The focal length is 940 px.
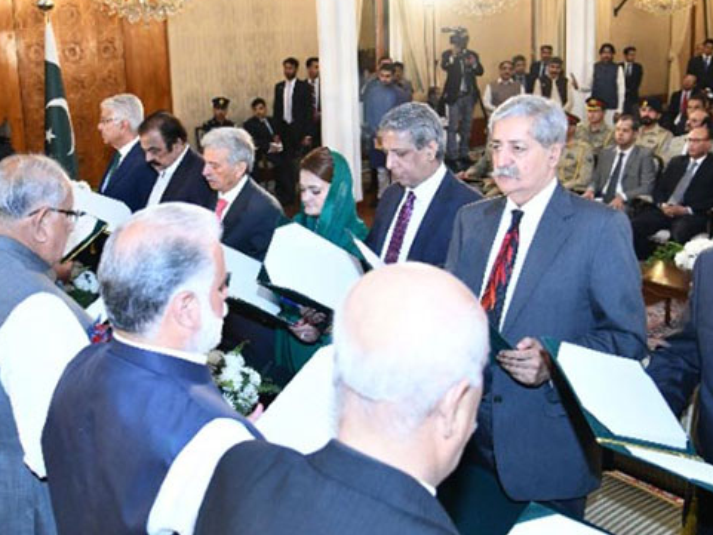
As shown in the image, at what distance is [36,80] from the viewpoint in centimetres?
1024

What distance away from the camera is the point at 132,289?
5.61ft

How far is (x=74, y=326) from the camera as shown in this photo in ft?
7.11

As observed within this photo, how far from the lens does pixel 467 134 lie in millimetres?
13675

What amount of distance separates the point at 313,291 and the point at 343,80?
724 centimetres

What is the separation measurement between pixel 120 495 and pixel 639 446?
95 cm

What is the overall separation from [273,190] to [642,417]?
10535 millimetres

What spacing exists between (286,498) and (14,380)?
1164 mm

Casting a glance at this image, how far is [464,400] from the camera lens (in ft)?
4.13

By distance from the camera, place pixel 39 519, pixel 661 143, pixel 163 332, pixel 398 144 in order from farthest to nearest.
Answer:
pixel 661 143
pixel 398 144
pixel 39 519
pixel 163 332

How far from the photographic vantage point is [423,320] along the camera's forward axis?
3.99 feet

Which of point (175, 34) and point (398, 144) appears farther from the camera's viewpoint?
point (175, 34)

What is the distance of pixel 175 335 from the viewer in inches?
67.7

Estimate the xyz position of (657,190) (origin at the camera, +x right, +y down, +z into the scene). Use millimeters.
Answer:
(2663, -682, 8289)

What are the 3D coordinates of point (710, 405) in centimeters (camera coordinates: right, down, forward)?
(83, 32, 220)

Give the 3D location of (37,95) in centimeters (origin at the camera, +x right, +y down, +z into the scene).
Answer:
(-346, -187, 1028)

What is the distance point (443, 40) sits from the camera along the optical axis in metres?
14.3

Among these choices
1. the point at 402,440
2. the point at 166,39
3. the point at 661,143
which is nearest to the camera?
the point at 402,440

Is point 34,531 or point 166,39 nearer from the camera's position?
point 34,531

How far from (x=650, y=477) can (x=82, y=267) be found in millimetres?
2680

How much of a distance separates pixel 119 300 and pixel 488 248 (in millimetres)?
1370

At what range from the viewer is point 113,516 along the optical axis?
1.61m

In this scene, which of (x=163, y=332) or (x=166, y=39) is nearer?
(x=163, y=332)
